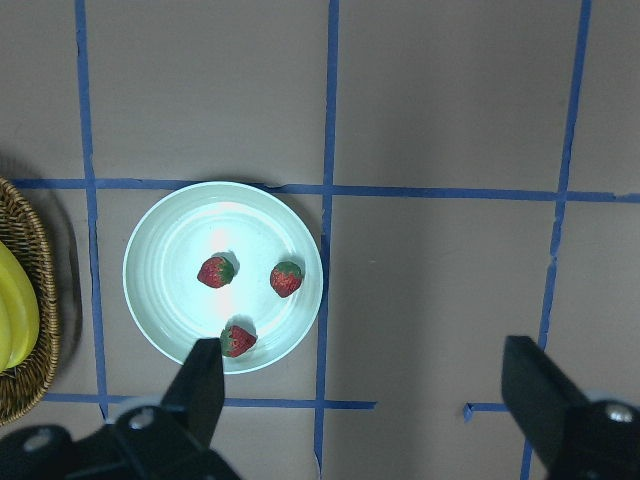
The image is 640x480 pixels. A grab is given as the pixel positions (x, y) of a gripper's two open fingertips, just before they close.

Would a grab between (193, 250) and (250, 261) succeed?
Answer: Yes

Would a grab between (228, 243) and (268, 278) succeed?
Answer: No

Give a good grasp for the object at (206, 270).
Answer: [[199, 251], [240, 284]]

